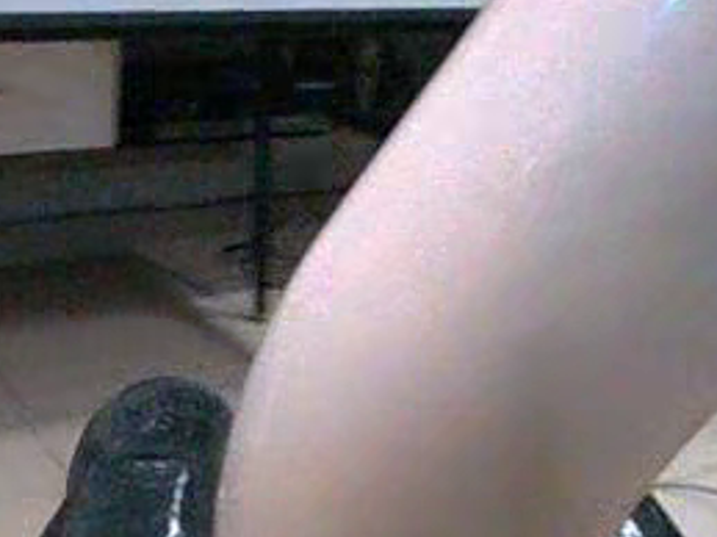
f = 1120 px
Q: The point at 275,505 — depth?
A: 59 millimeters
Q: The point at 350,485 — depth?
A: 57 millimeters
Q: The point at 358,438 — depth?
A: 57 millimeters
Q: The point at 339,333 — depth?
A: 58 millimeters
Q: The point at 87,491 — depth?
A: 69 millimeters
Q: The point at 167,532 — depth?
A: 64 millimeters
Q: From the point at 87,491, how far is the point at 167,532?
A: 8 millimeters
